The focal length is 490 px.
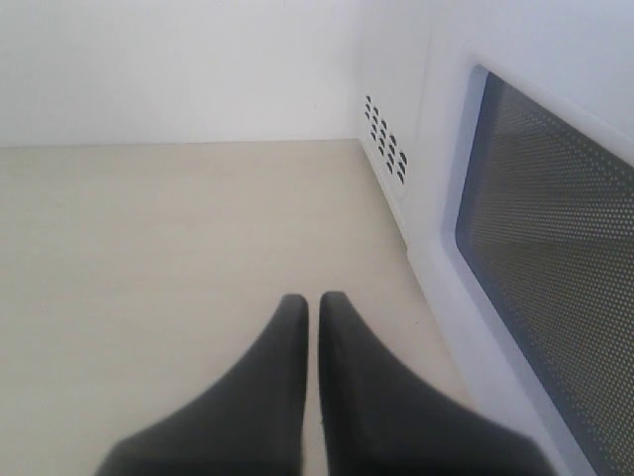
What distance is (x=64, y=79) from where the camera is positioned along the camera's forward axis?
0.518 metres

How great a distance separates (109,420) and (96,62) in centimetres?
37.3

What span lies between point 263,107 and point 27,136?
265 mm

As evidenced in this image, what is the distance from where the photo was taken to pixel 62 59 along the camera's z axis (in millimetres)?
506

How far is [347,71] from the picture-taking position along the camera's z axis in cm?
54.6

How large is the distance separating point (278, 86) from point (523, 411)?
413mm

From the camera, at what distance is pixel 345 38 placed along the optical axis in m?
0.524

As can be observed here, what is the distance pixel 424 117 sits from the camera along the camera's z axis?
35.5 cm

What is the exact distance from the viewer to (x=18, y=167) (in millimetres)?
538

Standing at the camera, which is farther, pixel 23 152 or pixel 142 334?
pixel 23 152

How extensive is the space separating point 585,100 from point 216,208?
35.5 cm

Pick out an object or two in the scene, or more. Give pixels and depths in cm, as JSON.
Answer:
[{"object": "white wall", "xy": [179, 69], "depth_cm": 52.4}]

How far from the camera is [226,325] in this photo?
0.351 m

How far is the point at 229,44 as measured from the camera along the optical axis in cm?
51.5

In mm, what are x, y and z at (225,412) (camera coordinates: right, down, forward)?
(-12, 26, 65)

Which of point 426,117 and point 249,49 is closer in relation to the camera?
point 426,117

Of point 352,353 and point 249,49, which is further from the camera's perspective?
point 249,49

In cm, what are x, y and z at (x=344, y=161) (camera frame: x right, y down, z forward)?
(3.4, -6.3, 56.3)
